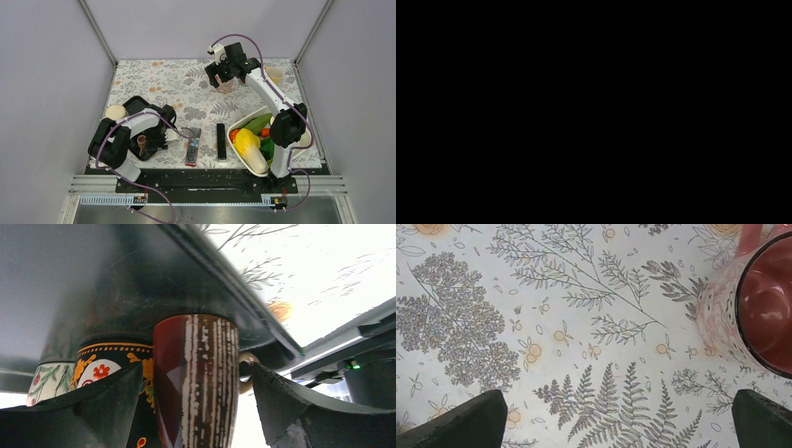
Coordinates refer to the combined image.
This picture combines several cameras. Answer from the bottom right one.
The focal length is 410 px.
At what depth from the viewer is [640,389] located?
0.350 m

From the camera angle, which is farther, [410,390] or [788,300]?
[410,390]

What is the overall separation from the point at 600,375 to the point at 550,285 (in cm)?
8.7

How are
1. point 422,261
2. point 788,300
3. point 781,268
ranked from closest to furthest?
point 781,268
point 788,300
point 422,261

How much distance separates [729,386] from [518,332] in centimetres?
18.7

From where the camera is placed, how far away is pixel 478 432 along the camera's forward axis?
12.4cm

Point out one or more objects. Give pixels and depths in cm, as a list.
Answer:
- patterned worktop (594, 305): 35.0 cm

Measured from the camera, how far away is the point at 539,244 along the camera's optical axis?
0.351m

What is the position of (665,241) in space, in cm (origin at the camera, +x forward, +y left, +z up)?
(34.7, -6.1, 8.0)

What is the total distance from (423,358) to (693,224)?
25.6 cm

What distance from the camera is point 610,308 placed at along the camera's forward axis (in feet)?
1.148

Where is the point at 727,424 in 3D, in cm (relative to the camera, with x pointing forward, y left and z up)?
(34.7, -11.6, -7.8)

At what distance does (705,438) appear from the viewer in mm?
348

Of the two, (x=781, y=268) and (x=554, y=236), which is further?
(x=554, y=236)

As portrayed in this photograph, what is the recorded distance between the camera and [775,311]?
339 mm

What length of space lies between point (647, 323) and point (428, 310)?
0.187 metres

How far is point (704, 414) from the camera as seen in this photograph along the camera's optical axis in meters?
0.348

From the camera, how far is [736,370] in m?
0.346
